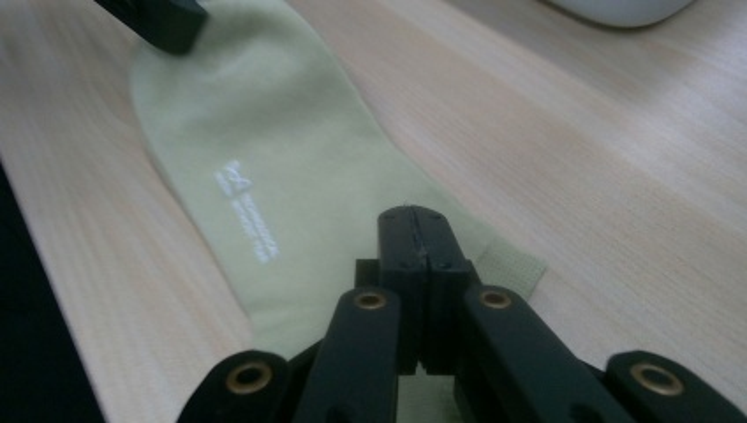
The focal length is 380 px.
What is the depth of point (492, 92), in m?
0.17
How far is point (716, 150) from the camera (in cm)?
14.4
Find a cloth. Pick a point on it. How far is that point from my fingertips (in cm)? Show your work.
Where the fingertips would meet: at (403, 233), depth: about 11.2 cm
Cloth: at (284, 168), depth: about 14.6 cm
Forward = object depth - fingertip depth = 14.6 - 11.2 = 3.4 cm
Right of the fingertips: about -4.2 cm
Down from the fingertips: about -2.3 cm
Distance = sqrt(forward^2 + right^2 + down^2) = sqrt(3.4^2 + (-4.2)^2 + (-2.3)^2) = 5.9 cm
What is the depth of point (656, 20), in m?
0.17
